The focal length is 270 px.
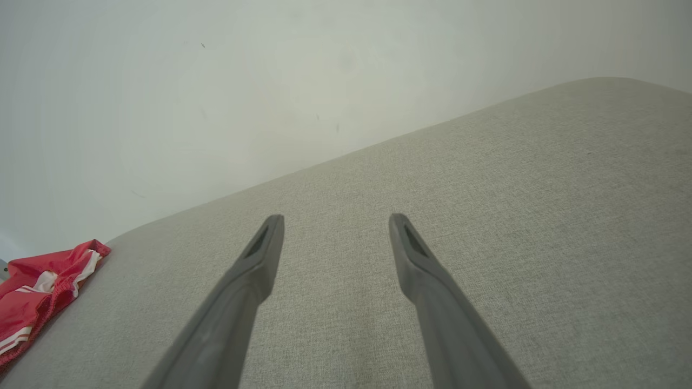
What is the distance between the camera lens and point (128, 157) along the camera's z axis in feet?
2.00

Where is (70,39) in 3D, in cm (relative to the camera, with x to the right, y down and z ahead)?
(-52.9, -29.6, 47.5)

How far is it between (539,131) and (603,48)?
374mm

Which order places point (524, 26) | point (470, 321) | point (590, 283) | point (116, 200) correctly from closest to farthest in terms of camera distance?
1. point (470, 321)
2. point (590, 283)
3. point (524, 26)
4. point (116, 200)

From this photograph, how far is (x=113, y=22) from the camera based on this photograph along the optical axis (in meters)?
0.46

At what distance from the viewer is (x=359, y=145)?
23.14 inches

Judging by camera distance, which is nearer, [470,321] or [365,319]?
[470,321]

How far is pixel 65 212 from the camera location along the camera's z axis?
0.70 metres

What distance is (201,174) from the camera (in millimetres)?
632

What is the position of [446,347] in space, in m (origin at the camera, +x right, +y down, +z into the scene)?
(0.024, 0.037, 0.062)

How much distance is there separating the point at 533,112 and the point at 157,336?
1.600 ft

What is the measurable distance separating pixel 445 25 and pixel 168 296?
22.60 inches

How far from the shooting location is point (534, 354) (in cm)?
14.3

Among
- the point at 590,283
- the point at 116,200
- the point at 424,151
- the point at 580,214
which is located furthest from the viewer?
the point at 116,200

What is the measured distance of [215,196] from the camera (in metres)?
0.67

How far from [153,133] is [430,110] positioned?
1.960 ft

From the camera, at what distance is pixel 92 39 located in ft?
1.56

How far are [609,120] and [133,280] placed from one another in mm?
588

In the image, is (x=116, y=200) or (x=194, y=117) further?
(x=116, y=200)

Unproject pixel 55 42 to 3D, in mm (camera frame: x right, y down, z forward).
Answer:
(-565, -295, 478)

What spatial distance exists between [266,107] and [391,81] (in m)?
0.26

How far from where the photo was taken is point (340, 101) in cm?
53.6
